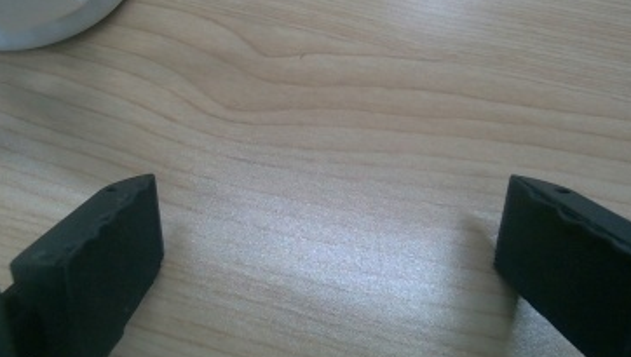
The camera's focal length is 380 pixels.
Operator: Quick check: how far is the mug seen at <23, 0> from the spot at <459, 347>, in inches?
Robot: It comes to 5.5 inches.
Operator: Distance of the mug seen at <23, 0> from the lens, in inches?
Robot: 3.5 inches from the camera.
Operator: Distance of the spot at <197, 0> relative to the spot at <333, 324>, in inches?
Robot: Somewhere around 4.9 inches.
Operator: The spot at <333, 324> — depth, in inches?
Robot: About 3.7 inches from the camera.
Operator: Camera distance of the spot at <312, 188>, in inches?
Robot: 4.3 inches.
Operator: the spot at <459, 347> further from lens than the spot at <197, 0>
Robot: no
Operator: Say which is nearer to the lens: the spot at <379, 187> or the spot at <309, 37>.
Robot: The spot at <379, 187> is closer.
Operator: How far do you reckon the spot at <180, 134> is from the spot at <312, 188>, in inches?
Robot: approx 1.8 inches
